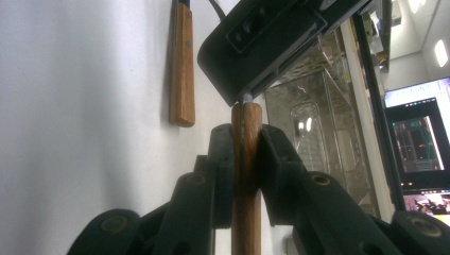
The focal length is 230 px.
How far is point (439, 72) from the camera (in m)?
3.06
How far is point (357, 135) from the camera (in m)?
0.45
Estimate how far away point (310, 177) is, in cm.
6.7
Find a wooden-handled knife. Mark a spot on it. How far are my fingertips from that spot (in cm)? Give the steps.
Where the fingertips would meet: pixel (242, 141), depth: about 11.2 cm
Wooden-handled knife: pixel (182, 87), depth: about 15.4 cm
Forward = object depth - fingertip depth = 15.4 - 11.2 = 4.2 cm
Right of the fingertips: about -3.7 cm
Down from the fingertips: about -3.3 cm
Distance = sqrt(forward^2 + right^2 + down^2) = sqrt(4.2^2 + (-3.7)^2 + (-3.3)^2) = 6.5 cm
